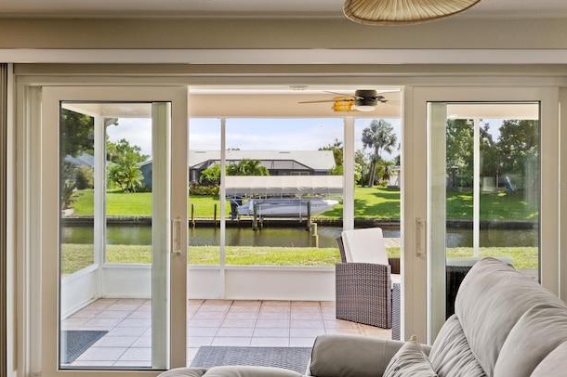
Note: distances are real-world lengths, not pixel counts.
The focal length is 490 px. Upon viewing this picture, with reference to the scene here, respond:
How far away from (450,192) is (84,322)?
2.73m

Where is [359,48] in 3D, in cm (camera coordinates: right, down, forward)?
(51, -94, 325)

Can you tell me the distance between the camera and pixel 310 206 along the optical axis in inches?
249

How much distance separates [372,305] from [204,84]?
2.87 m

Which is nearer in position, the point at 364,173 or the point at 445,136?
the point at 445,136

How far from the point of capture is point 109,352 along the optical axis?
11.4 ft

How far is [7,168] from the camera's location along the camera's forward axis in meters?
3.33

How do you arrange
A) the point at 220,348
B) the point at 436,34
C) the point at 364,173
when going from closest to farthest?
1. the point at 436,34
2. the point at 220,348
3. the point at 364,173

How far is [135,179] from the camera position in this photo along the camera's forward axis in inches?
135

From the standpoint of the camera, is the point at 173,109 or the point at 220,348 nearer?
the point at 173,109

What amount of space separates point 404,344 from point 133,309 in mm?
2030

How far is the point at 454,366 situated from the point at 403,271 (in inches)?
65.0

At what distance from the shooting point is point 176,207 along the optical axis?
11.1 feet

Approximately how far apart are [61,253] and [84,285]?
10.7 inches

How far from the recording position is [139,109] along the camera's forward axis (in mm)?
3402

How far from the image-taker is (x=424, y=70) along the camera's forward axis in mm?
3301

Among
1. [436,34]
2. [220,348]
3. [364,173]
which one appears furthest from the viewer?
[364,173]

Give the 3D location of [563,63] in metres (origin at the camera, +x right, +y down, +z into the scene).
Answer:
(1.86, -0.83, 3.20)

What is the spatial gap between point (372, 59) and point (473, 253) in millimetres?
1506

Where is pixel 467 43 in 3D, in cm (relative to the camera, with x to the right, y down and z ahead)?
(122, -97, 322)

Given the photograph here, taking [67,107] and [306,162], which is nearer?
[67,107]

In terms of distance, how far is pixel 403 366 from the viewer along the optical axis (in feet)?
6.20

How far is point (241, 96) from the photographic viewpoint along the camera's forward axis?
6.11 meters
